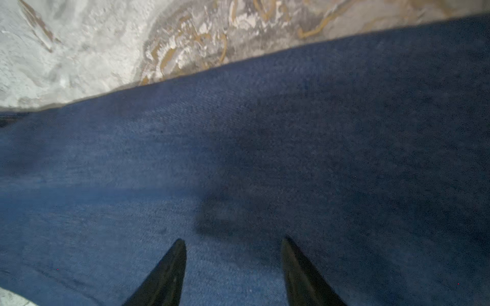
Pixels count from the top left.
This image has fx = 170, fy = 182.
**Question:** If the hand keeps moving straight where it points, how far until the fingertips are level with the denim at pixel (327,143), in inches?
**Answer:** 0.6 in.

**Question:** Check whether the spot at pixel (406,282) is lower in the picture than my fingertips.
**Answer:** Yes.

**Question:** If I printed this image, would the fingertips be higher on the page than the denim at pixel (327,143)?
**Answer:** No.

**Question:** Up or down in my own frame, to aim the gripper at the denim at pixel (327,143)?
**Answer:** Up.

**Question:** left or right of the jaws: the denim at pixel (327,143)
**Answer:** Right.

